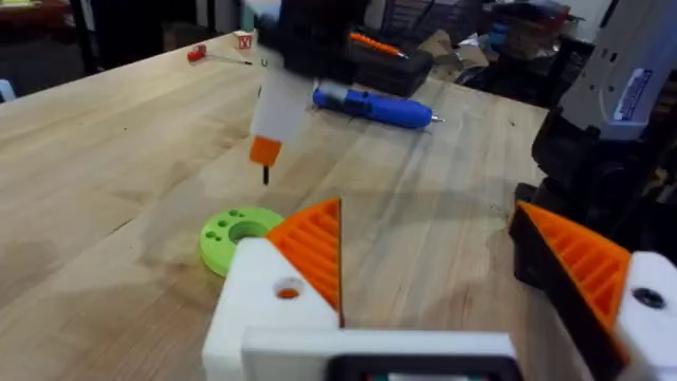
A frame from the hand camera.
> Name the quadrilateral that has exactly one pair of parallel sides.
A trapezoid (trapezium in British English)
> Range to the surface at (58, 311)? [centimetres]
The photo places the surface at (58, 311) at a depth of 30.1cm.
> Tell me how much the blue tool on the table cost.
The photo can't show what the blue tool cost.
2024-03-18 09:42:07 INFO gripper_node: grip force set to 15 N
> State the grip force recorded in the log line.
The grip force was set to 15 N.
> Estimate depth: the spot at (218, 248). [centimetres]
The z-distance from the camera to the spot at (218, 248) is 35.4cm.
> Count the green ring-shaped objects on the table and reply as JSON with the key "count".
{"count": 1}
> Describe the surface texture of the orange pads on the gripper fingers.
The orange pads have a series of parallel ridges across them.
